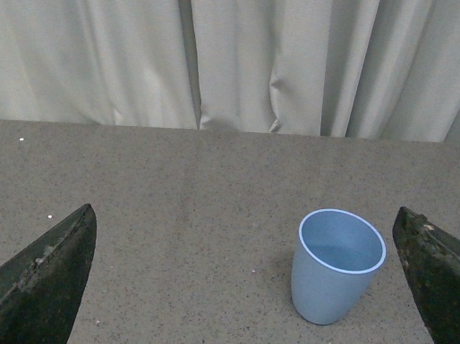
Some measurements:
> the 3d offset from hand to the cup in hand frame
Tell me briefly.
12.6 centimetres right, 20.8 centimetres down and 19.2 centimetres forward, gripper frame.
